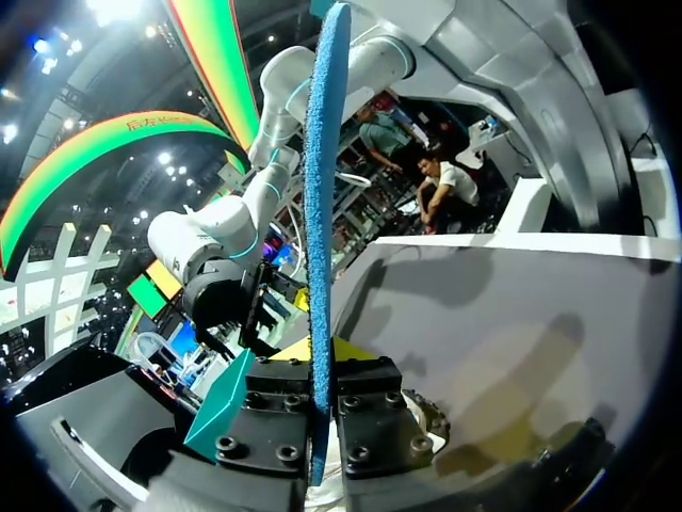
From the viewpoint of this photo, point (518, 284) is 25.2 centimetres away.
In this image, the depth of point (191, 249) is roughly 28.4 centimetres.
The distance from point (244, 79) to point (518, 284) is 552.8 centimetres.
Measured from the camera, point (521, 287) is 24.2 centimetres away.
Point (222, 374) is at a depth of 70.4 centimetres.
The camera depth at point (244, 79) is 351.8 centimetres.
Judging by eye, point (346, 208) is 247.4 centimetres from the camera.
